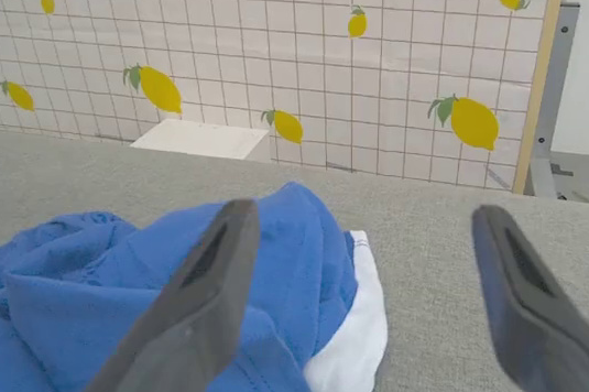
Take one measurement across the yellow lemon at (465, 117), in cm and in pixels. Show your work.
True size ≈ 11.4 cm
Opposite edges: (442, 99), (495, 140)
Size in pixels = sqrt((495 - 442)^2 + (140 - 99)^2) = 67 px
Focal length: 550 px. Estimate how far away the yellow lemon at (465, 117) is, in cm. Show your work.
Depth = focal length * true size / size in pixels = 550 * 11.4 / 67 = 93.6 cm
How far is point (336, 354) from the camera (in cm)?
25.6
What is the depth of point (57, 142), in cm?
51.9
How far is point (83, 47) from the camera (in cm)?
105.2
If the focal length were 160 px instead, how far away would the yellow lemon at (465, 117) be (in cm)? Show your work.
Depth = focal length * true size / size in pixels = 160 * 11.4 / 67 = 27.2 cm
